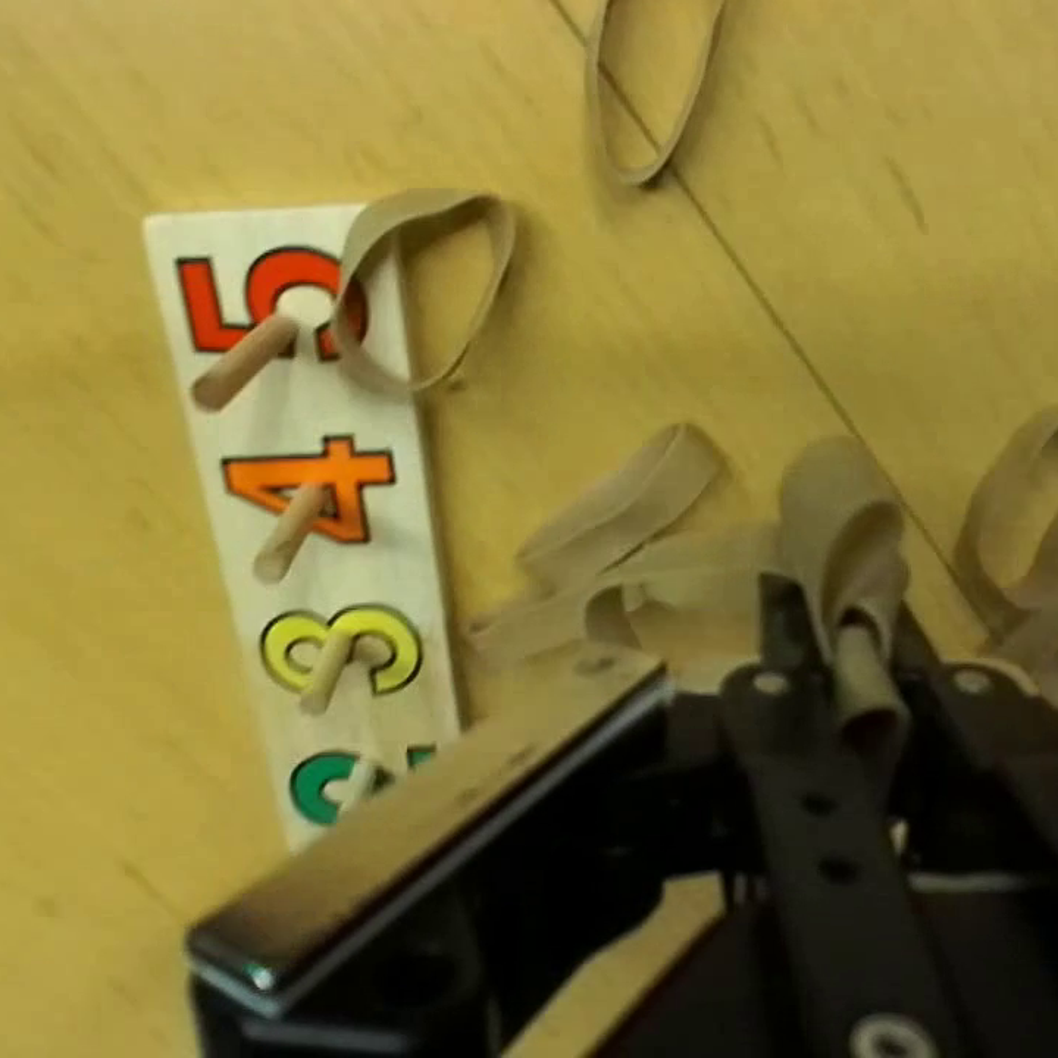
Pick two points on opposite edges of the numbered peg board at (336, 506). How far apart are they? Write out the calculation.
Physical size ~ 5.4 cm
Edge pixels: (214, 534), (427, 486)
Apparent size = sqrt((427 - 214)**2 + (534 - 486)**2) = 218 px
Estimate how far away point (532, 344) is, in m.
0.255
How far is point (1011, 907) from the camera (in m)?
0.093
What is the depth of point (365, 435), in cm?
25.2
